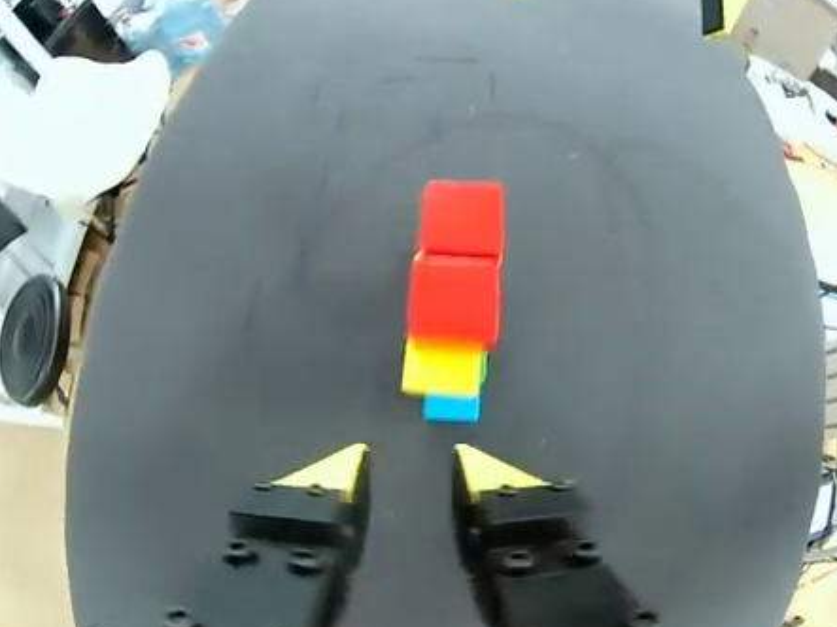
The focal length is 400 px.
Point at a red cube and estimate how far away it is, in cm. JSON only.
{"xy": [460, 210], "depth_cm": 14.9}
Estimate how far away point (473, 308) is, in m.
0.139
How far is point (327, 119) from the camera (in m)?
0.320
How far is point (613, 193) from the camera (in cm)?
27.4
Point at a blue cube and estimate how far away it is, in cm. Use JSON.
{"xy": [443, 408], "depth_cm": 21.3}
